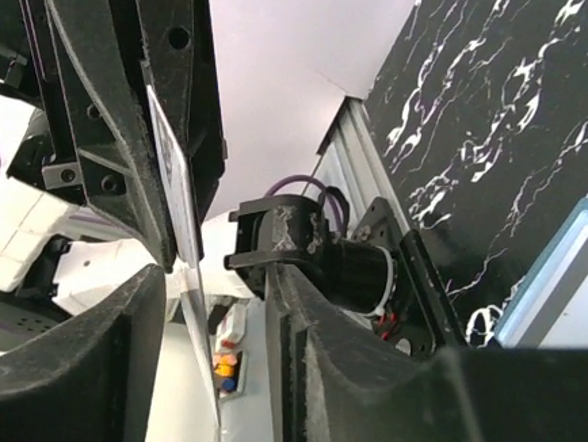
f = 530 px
measured depth of the surface at (390,141) = 0.576 meters
viewer distance to the surface at (80,67) = 0.168 meters
depth reading for the surface at (342,364) = 0.076 meters
the surface at (407,141) depth = 0.543 meters
the surface at (57,65) depth estimate = 0.179 meters
